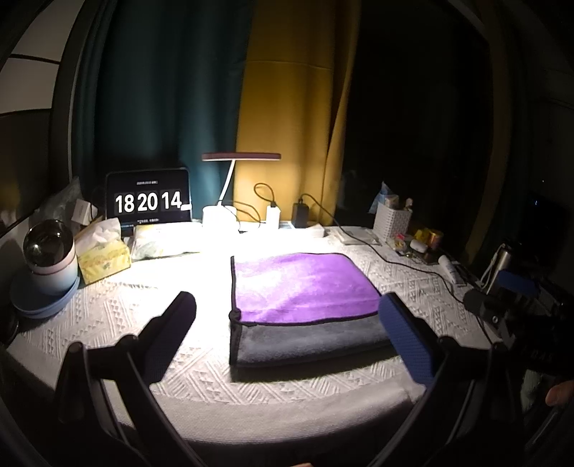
Q1. depth from camera for pixel <296, 310>
A1. 36.6 cm.

Q2. is the camera less than 100 cm away from pixel <242, 78>
A2. Yes.

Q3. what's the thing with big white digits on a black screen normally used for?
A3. showing the time

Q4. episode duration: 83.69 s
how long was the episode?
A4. 83.69 s

Q5. For this image, determine the depth of the seemingly twice-folded purple-and-grey towel at <305, 306>.
A5. 37.8 cm.

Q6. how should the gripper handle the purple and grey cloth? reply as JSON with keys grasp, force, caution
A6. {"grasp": "pinch an edge of the fabric", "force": "light", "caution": "lift slowly so it doesn't unfold or drag"}

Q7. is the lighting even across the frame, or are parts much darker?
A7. uneven, bright table, dark edges

